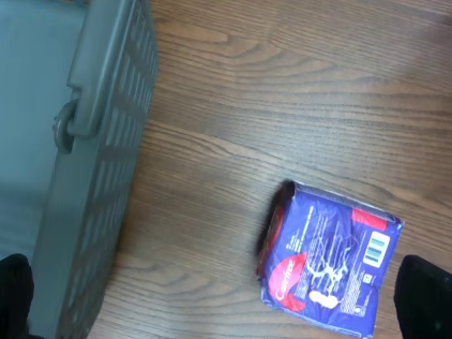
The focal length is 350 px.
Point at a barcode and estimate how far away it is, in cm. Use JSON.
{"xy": [379, 241], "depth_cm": 34.7}
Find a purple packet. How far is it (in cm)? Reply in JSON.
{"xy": [331, 237], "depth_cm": 34.7}
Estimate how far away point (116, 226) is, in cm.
36.3
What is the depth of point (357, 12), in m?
0.413
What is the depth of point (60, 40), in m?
0.416
